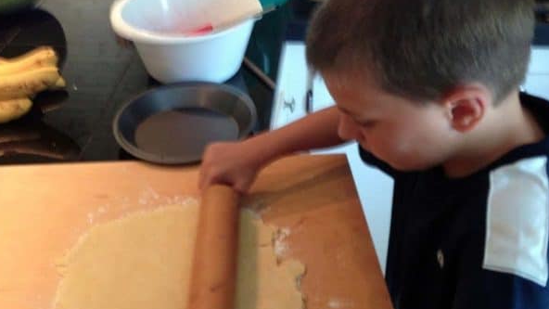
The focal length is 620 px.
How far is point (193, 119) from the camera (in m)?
1.162
